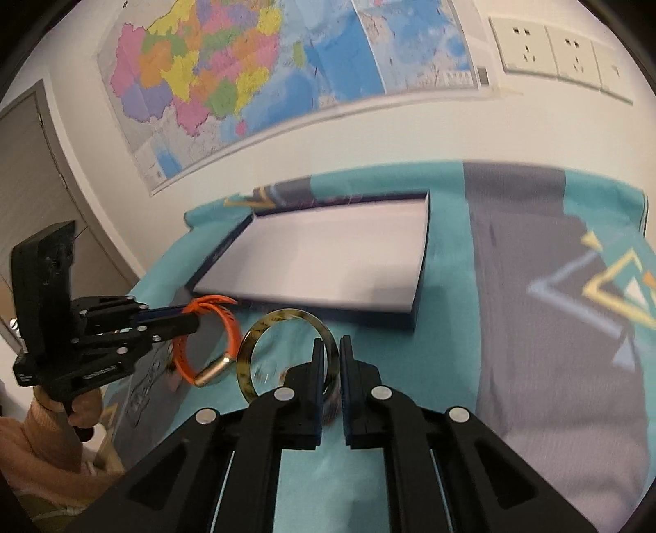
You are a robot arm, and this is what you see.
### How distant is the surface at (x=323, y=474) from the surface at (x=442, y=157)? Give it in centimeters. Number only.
40

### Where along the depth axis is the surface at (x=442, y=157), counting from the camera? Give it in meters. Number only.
0.31

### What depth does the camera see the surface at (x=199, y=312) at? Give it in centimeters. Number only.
18

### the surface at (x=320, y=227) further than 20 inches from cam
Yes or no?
No

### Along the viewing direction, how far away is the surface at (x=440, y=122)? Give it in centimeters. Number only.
28

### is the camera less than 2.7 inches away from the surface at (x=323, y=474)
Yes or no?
No

